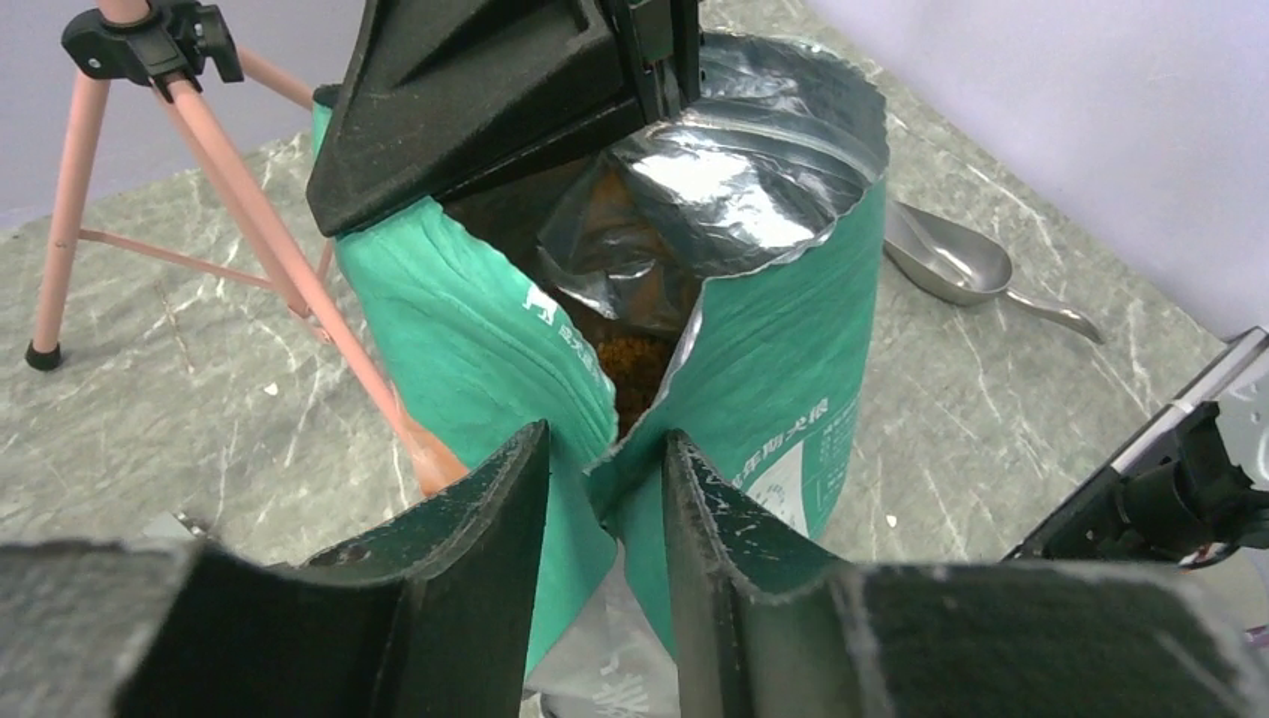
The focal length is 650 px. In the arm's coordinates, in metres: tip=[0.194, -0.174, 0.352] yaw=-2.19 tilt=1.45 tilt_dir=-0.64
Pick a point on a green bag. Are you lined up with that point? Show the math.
Green bag: pixel (778, 374)
Going straight down, the gripper lands at: (606, 438)
Offset right in the image ~ 0.044 m
Offset up in the image ~ 0.023 m
Image right, in the arm's axes = (cos(yaw), sin(yaw)) = (cos(-2.19), sin(-2.19)) = (-0.580, -0.814)
Image up, in the arm's axes = (-sin(yaw), cos(yaw)) = (0.814, -0.580)
Move = offset right * image right + offset up * image up = 0.044 * (-0.580, -0.814) + 0.023 * (0.814, -0.580) = (-0.007, -0.049) m
New position = tip + move = (0.194, -0.174) + (-0.007, -0.049) = (0.187, -0.223) m
Length of the move = sqrt((-0.007)**2 + (-0.049)**2) = 0.049 m
Lined up (within 0.02 m)? 0.049 >= 0.02, so no
